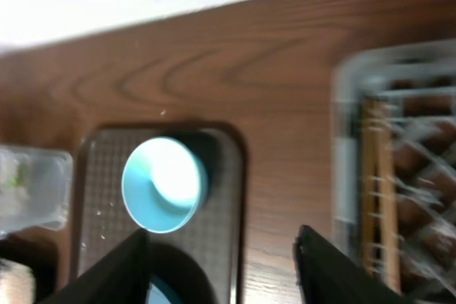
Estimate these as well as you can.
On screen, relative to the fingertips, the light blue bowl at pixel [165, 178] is higher.
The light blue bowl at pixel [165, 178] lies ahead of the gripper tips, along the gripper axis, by 27.4 cm.
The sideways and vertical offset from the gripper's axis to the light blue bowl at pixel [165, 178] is 7.9 cm to the left and 13.5 cm down.
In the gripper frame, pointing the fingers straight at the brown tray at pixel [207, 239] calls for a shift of 1.7 cm to the left and 19.2 cm down.
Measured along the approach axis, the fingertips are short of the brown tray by 21.4 cm.
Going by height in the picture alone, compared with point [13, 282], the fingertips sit higher.
